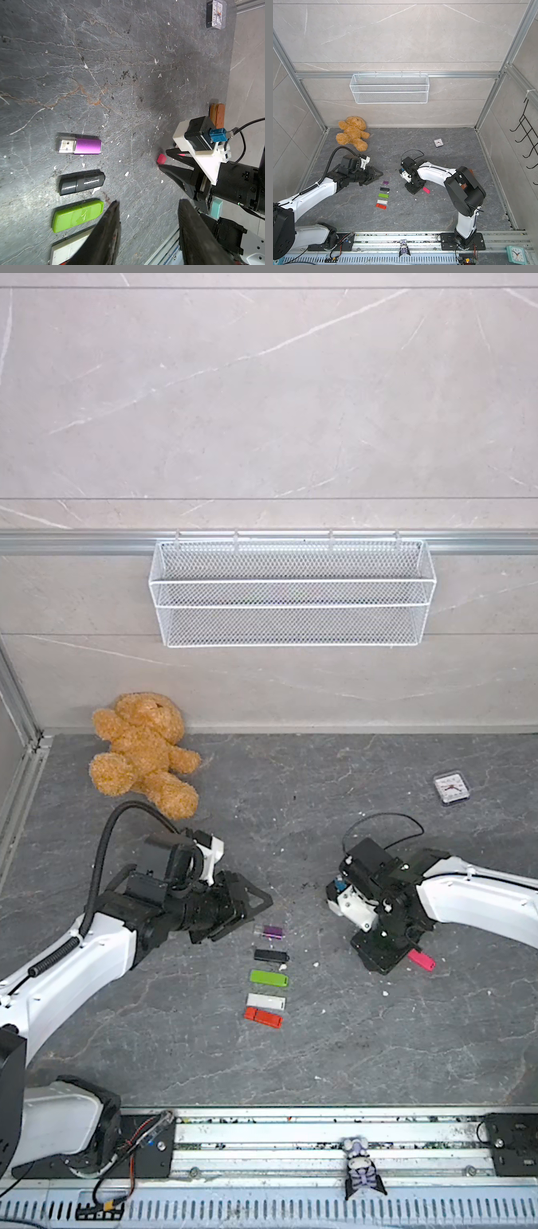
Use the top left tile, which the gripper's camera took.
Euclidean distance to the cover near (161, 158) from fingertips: 20 centimetres
